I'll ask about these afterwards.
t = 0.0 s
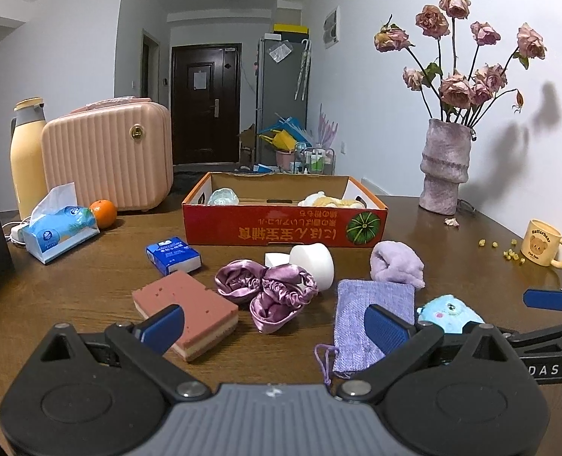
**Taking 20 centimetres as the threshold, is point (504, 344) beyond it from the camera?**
no

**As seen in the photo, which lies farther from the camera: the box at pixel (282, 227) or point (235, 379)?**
the box at pixel (282, 227)

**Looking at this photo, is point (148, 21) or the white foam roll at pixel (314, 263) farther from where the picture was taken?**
point (148, 21)

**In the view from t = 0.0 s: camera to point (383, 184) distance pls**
141.8 centimetres

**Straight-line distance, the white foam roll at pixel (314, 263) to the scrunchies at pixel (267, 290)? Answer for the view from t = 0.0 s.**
6.1 centimetres

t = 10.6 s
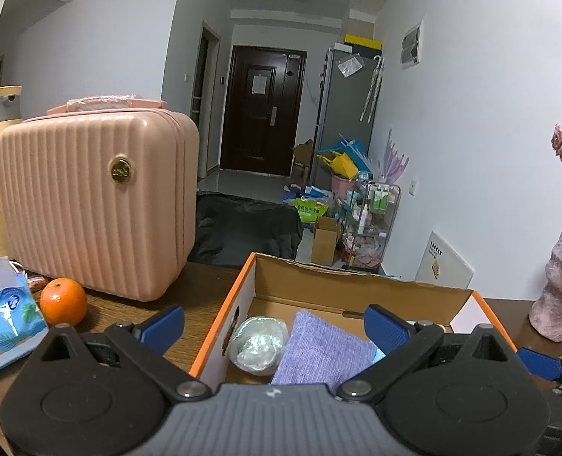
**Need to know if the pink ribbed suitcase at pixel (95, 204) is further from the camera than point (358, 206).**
no

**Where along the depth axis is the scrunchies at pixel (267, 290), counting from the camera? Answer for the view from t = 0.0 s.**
29.2 centimetres

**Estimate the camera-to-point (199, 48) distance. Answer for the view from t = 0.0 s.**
391.0 centimetres

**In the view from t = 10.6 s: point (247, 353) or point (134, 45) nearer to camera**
point (247, 353)

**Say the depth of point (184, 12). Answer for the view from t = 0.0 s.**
336.0 centimetres

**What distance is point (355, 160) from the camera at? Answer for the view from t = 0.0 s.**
177.6 centimetres

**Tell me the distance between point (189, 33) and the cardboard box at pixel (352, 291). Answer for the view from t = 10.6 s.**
305.6 centimetres

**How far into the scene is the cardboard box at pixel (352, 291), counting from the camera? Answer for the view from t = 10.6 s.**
36.1 centimetres

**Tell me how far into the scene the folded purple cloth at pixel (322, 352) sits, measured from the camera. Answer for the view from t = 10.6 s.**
23.3 centimetres

